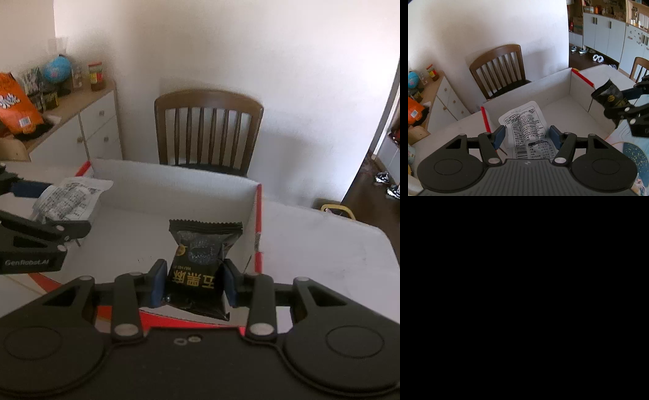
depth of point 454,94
about 32.7in
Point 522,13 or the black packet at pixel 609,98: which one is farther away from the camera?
point 522,13
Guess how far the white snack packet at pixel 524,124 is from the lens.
about 5.7in
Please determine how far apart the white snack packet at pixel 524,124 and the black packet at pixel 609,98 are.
about 5.3in
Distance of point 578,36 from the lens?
about 83.5in
